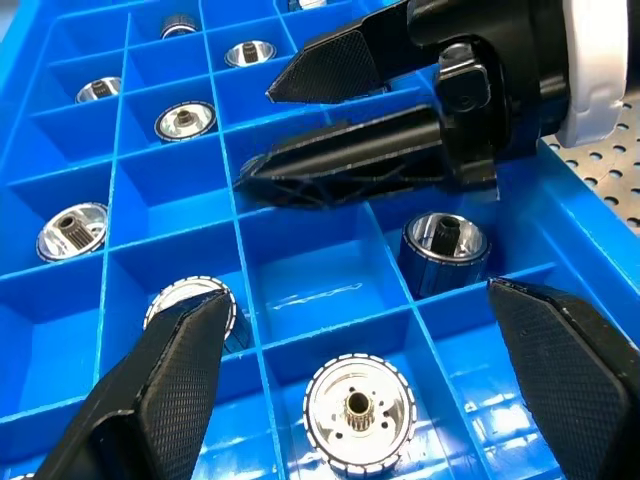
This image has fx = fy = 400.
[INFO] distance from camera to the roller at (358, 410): 0.131 m
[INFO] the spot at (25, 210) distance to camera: 0.183 m
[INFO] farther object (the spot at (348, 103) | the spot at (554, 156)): The spot at (348, 103)
